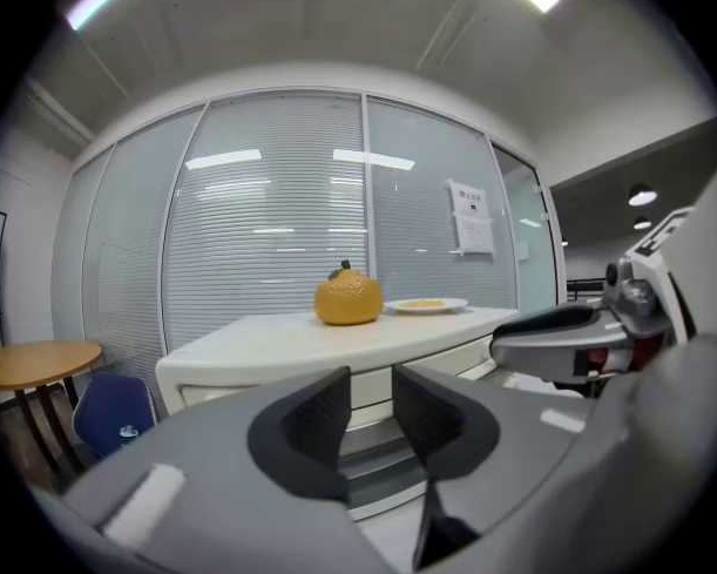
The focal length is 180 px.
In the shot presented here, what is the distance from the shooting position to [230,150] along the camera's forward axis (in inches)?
27.07

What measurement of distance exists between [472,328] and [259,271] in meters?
0.796

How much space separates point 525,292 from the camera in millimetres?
1073

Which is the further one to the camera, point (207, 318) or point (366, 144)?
point (366, 144)

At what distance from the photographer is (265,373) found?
110 mm

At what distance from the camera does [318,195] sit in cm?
77.7

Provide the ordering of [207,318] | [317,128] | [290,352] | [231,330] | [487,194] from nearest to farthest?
[290,352]
[231,330]
[207,318]
[317,128]
[487,194]

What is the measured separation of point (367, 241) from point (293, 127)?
79.8cm

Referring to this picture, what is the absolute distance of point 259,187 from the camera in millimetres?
724

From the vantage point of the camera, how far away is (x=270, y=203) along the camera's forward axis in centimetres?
73.5

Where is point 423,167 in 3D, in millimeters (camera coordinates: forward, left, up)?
(881, -378, 709)

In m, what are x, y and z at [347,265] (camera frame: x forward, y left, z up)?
(0.253, 0.015, 0.031)

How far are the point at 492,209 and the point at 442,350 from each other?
1316 millimetres

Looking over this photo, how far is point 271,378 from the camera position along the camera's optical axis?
112 mm

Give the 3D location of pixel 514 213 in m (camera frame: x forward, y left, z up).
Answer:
(1.078, -1.269, 0.598)

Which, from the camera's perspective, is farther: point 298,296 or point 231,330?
point 298,296

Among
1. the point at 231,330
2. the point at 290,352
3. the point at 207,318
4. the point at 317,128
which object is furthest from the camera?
the point at 317,128

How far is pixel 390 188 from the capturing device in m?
0.841

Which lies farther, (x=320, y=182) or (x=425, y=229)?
(x=425, y=229)

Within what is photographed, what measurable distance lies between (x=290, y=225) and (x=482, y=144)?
1603 mm

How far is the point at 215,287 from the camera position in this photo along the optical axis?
68.3cm

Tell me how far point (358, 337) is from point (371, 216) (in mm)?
751

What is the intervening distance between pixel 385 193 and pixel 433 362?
884 mm
